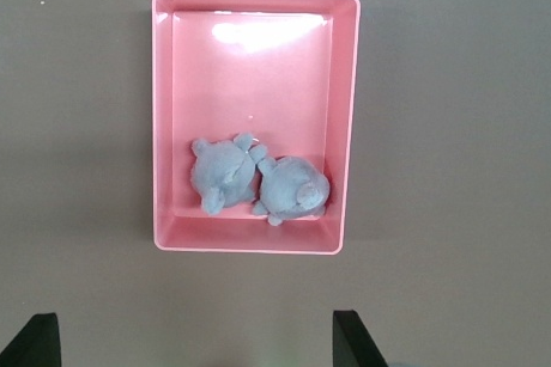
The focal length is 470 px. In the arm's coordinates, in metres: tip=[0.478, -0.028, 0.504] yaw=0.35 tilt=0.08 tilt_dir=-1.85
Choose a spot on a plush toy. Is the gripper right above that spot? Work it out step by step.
Plush toy: at (225, 166)
Going straight down, the gripper lands at: (233, 127)
Gap right in the image ~ -0.009 m
Gap up in the image ~ -0.042 m
Image right, in the arm's axes = (cos(yaw), sin(yaw)) = (cos(0.35), sin(0.35)) = (0.939, 0.343)
Image up, in the arm's axes = (-sin(yaw), cos(yaw)) = (-0.343, 0.939)
Move = gap right * image right + gap up * image up = -0.009 * (0.939, 0.343) + (-0.042) * (-0.343, 0.939) = (0.006, -0.043) m
Goal = tip + move = (0.478, -0.028) + (0.006, -0.043) = (0.484, -0.071) m
Distance to move = sqrt(0.006**2 + (-0.043)**2) = 0.043 m
Lined up (within 0.02 m)? 0.043 >= 0.02, so no
